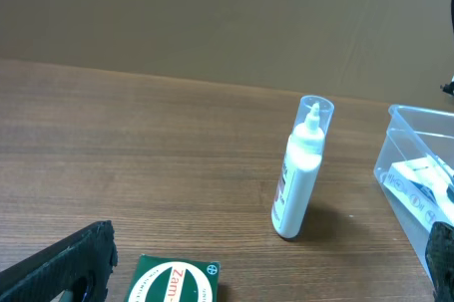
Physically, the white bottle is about fourteen centimetres in length.
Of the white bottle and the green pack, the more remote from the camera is the white bottle.
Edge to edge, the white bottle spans three centimetres.
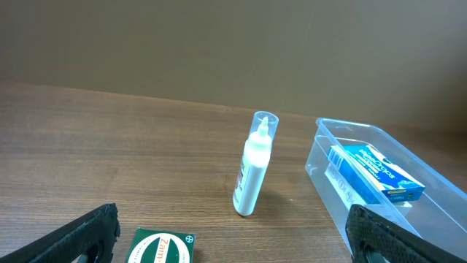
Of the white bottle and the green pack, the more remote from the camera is the white bottle.
